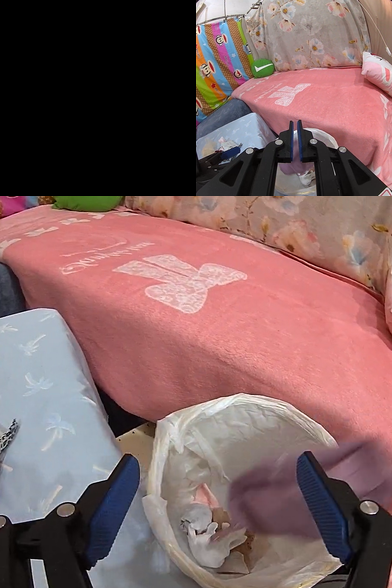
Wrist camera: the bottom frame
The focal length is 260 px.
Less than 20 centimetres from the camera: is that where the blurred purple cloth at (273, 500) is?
No
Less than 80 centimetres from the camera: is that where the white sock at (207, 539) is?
Yes
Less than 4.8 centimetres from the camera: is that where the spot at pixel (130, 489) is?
No
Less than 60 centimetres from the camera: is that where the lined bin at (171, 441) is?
Yes
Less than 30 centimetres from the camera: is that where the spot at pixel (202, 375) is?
No
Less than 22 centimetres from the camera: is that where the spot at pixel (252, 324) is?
No
